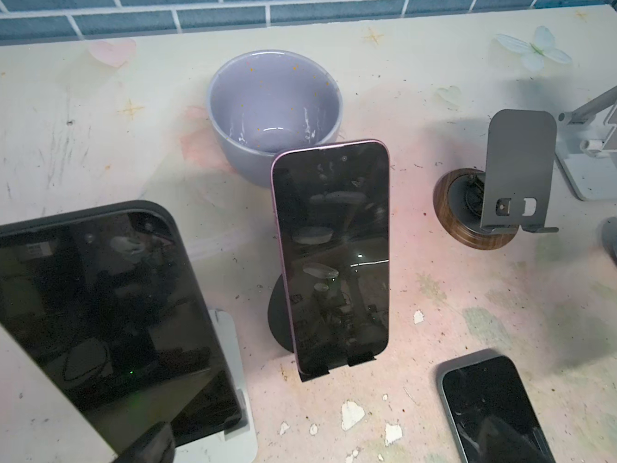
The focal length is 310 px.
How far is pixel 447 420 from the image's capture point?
24.2 centimetres

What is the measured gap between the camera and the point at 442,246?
0.314 m

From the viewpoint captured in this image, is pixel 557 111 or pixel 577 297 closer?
pixel 577 297

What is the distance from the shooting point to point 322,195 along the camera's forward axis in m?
0.180

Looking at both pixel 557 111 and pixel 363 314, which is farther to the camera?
pixel 557 111

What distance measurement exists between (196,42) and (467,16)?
1.333 feet

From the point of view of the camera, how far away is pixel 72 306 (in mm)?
128

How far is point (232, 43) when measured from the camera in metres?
0.429

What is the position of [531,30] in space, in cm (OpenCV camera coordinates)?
(35.2, -29.2, 49.1)

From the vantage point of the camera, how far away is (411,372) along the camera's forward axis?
25.7 centimetres

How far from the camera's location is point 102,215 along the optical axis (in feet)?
0.381

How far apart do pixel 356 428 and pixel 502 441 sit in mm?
190

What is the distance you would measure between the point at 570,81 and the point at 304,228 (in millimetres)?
503

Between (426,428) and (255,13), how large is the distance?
52.0 cm

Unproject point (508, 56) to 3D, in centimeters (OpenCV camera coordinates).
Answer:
(29.5, -23.7, 45.8)

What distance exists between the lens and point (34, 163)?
13.12 inches

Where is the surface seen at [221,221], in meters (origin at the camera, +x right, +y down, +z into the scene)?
(-0.085, -0.008, 0.312)

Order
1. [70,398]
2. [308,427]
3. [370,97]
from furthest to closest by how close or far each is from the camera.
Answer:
[370,97], [308,427], [70,398]

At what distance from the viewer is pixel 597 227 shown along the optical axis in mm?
335

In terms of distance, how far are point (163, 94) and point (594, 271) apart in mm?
511

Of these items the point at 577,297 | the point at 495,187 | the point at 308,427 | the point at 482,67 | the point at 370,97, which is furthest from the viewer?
the point at 482,67

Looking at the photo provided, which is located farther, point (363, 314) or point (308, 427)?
point (308, 427)

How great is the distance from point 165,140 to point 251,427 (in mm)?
284
